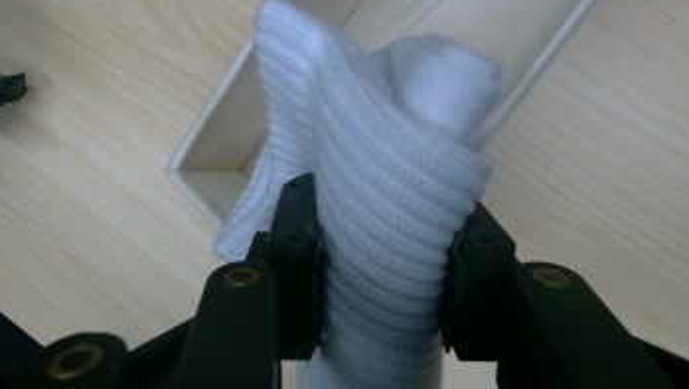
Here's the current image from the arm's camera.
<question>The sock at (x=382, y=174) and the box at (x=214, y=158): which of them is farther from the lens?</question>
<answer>That would be the box.</answer>
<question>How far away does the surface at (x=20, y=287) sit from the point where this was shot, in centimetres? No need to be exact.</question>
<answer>Around 31 cm.</answer>
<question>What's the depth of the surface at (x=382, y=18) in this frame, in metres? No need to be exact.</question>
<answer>It's about 0.27 m away.</answer>
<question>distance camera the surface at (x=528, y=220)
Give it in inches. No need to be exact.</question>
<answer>Depth: 11 in.</answer>
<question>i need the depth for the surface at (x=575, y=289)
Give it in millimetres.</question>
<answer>Maybe 70 mm.</answer>
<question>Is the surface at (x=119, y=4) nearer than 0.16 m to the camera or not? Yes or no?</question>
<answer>No.</answer>
